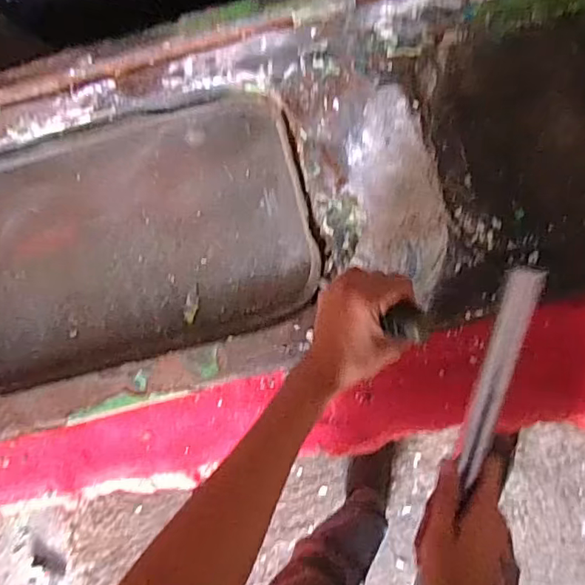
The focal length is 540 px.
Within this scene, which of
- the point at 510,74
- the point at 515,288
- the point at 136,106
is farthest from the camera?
the point at 136,106

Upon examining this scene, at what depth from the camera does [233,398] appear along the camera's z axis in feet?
2.086

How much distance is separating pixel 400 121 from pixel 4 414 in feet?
1.705

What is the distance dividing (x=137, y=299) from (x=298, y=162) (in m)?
0.230

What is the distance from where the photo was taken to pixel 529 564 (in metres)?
1.169

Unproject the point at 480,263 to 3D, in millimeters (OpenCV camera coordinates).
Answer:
(194, -30, 529)

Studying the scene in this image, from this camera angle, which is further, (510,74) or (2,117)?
(2,117)

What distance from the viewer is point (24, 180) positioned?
0.641 meters

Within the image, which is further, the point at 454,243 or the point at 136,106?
the point at 136,106

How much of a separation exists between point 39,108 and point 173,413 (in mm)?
365

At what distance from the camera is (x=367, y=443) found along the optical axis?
0.618 metres

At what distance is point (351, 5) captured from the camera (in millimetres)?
557

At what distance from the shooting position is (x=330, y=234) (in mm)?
558

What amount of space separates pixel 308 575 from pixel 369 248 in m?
0.508

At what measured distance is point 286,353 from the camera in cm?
56.3

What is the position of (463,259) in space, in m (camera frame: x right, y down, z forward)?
(0.178, -0.034, 0.532)

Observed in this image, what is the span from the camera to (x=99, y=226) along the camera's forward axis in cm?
63.0

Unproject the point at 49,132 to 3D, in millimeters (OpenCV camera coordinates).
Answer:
(-259, -176, 625)

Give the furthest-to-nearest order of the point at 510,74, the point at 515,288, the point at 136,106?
the point at 136,106
the point at 510,74
the point at 515,288

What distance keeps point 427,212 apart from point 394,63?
0.534ft

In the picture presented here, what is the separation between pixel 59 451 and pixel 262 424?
1.098 feet

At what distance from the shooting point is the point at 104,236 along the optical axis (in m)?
0.628

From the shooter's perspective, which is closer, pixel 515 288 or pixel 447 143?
pixel 515 288
